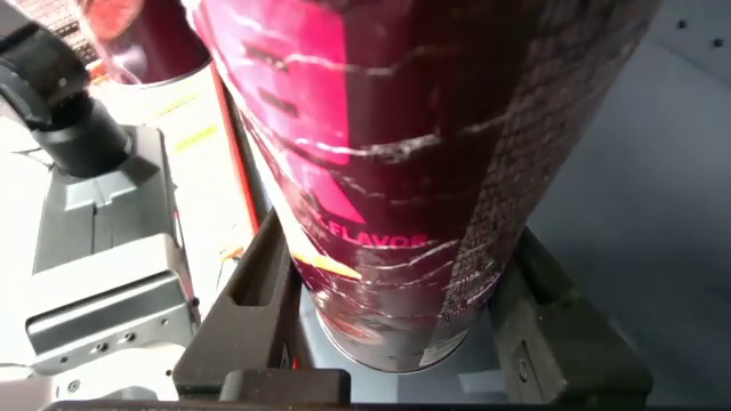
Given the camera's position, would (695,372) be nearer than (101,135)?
Yes

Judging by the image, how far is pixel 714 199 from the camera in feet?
0.643

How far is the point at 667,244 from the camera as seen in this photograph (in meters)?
0.189

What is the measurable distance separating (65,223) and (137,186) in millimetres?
80

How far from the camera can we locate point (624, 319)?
174mm

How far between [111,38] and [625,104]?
12.18 inches

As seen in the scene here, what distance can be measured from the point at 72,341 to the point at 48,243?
0.367 ft

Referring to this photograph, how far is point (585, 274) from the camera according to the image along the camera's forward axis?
0.188 metres

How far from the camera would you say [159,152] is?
0.477 meters

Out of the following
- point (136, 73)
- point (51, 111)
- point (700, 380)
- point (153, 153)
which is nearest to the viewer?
point (700, 380)

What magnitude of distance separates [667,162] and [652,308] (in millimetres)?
91

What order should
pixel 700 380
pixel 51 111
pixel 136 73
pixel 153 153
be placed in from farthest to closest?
pixel 153 153, pixel 51 111, pixel 136 73, pixel 700 380

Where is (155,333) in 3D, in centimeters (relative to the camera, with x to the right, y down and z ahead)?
(-20.0, 12.5, 35.7)

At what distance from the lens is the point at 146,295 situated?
1.187 ft

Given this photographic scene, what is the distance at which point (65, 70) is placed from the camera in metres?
0.337

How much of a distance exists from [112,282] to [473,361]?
13.53 inches

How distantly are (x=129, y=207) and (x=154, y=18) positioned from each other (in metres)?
0.293

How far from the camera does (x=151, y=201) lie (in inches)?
17.03

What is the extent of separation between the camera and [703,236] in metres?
0.188

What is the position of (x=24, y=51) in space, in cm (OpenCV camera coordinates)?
(-28.5, -12.9, 31.2)

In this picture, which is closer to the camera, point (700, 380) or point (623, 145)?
point (700, 380)

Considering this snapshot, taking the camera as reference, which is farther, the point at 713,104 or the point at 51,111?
the point at 51,111

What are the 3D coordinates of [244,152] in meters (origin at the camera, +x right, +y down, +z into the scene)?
(-0.085, -0.038, 0.269)
